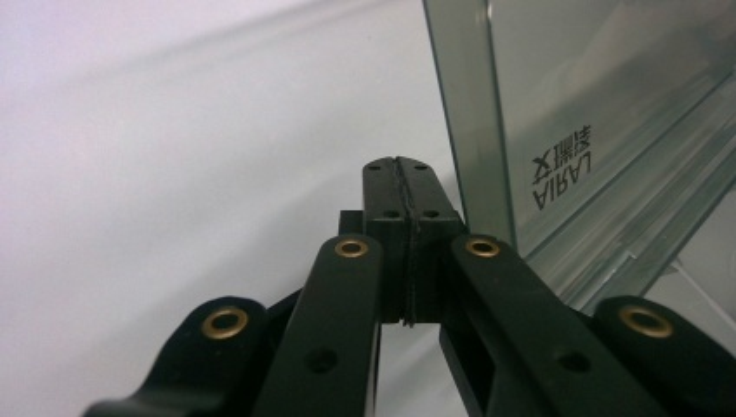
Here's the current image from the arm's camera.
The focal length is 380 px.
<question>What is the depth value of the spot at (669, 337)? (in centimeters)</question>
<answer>About 5.6 centimetres</answer>
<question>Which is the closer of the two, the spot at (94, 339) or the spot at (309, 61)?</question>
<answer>The spot at (94, 339)</answer>
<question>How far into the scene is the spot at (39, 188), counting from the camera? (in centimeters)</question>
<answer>About 11.6 centimetres</answer>
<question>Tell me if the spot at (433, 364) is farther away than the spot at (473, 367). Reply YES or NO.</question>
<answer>YES</answer>
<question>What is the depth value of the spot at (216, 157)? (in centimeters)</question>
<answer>About 13.3 centimetres</answer>
